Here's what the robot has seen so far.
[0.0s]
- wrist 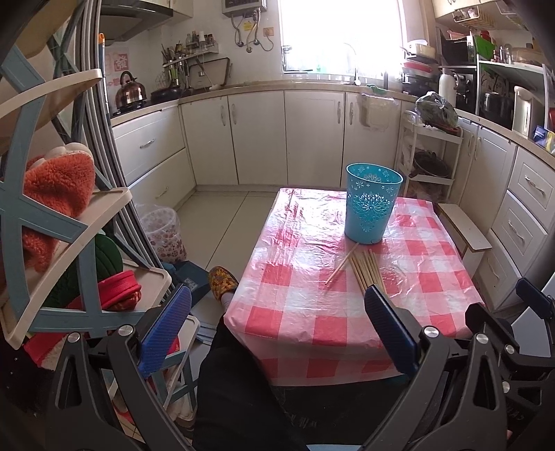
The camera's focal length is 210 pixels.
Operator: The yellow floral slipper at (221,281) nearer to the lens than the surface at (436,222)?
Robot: no
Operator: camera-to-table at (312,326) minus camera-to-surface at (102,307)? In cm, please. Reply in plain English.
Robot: Subtracting the depth of the surface at (102,307) from that of the table at (312,326) gives 13.4 cm.
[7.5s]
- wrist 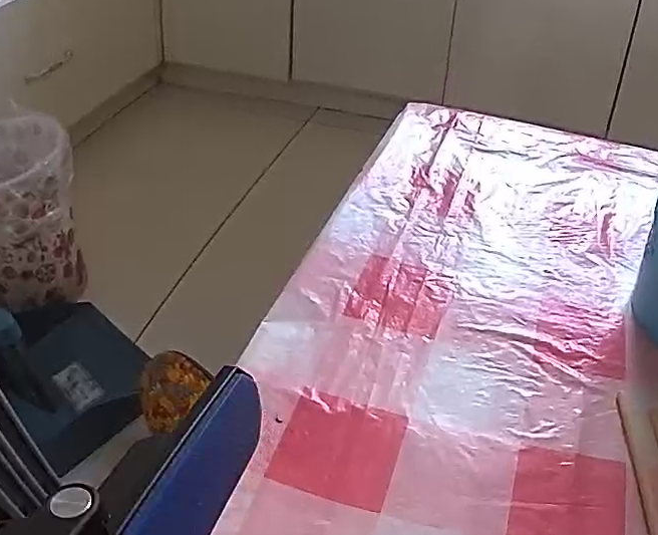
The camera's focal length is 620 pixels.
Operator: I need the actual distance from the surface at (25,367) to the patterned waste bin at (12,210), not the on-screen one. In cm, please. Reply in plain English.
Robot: The surface at (25,367) and the patterned waste bin at (12,210) sit about 27.6 cm from each other.
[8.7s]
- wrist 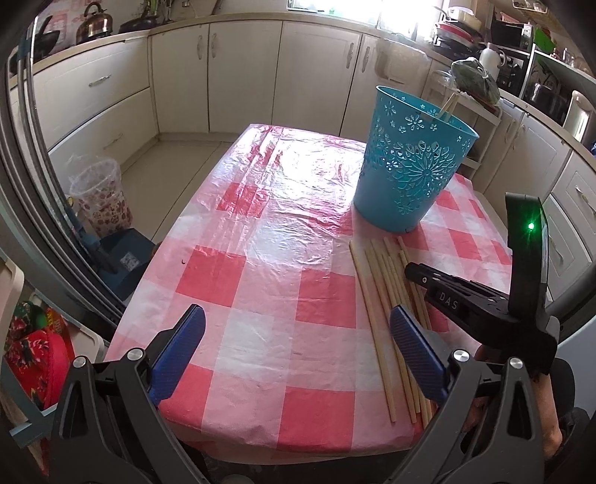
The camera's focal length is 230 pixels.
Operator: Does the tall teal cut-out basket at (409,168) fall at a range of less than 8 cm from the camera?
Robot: no
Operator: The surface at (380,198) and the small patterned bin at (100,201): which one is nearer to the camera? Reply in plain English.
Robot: Comparing how far the surface at (380,198) and the small patterned bin at (100,201) are from the camera, the nearer is the surface at (380,198).
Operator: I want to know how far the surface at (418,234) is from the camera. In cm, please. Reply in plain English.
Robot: By my estimate, the surface at (418,234) is 28.4 cm from the camera.
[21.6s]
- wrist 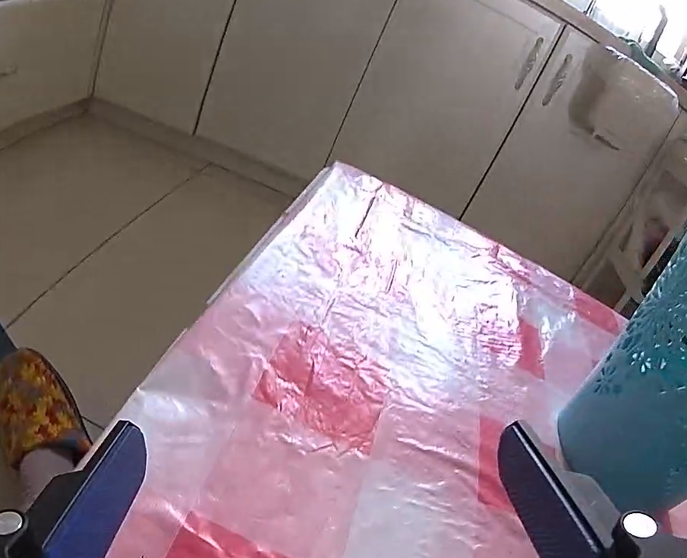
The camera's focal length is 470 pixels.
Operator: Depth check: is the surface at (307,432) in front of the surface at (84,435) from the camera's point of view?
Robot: yes
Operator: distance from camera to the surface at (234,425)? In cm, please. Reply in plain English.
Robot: The distance between the camera and the surface at (234,425) comes out to 16.5 cm.
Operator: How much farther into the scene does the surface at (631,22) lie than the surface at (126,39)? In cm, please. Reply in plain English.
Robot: The extra depth of the surface at (631,22) over the surface at (126,39) is 19.4 cm.
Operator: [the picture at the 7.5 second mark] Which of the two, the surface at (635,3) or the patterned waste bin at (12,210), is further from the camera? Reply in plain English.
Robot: In terms of distance to the camera, between the surface at (635,3) and the patterned waste bin at (12,210) the larger belongs to the surface at (635,3).
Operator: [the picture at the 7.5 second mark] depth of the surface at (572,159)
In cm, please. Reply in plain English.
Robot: The estimated depth of the surface at (572,159) from the camera is 48.6 cm.
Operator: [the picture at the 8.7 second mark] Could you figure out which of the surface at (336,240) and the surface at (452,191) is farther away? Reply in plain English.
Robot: Comparing the surface at (336,240) with the surface at (452,191), the object at greater depth is the surface at (452,191).
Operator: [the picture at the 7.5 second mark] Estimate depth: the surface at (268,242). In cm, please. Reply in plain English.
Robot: The z-distance from the camera to the surface at (268,242) is 111.1 cm.
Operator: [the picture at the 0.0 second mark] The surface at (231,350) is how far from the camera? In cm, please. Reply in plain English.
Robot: The image puts the surface at (231,350) at a depth of 35.1 cm.
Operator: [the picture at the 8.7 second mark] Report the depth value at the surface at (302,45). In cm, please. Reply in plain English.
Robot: Along the camera's viewing axis, the surface at (302,45) is 78.1 cm out.
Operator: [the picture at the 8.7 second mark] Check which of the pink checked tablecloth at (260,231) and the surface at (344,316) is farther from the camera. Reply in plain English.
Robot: Between the surface at (344,316) and the pink checked tablecloth at (260,231), the one that lies farther from the camera is the pink checked tablecloth at (260,231).
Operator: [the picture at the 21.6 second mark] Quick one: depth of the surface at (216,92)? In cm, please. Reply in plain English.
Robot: The z-distance from the camera to the surface at (216,92) is 112.4 cm.
